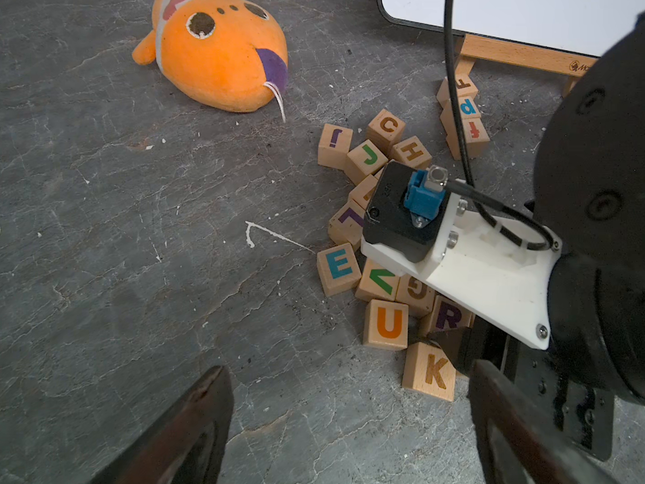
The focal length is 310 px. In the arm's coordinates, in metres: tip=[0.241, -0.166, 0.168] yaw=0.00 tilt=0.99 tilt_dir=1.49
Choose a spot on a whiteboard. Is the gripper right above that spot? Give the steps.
Whiteboard: at (567, 1)
Going straight down, the gripper lands at: (326, 391)
Error right in the picture ≈ 0.248 m
Error up in the picture ≈ 0.351 m
Picture right, in the arm's axes = (cos(yaw), sin(yaw)) = (cos(0.00), sin(0.00)) = (1.000, 0.000)
Picture up, in the arm's axes = (-sin(yaw), cos(yaw)) = (0.000, 1.000)
Move = error right * picture right + error up * picture up = 0.248 * (1.000, 0.000) + 0.351 * (0.000, 1.000) = (0.248, 0.351) m
Goal = tip + move = (0.241, -0.166) + (0.248, 0.351) = (0.489, 0.185) m
Distance to move = sqrt(0.248^2 + 0.351^2) = 0.430 m
Lined up (within 0.02 m)? 0.430 >= 0.02, so no
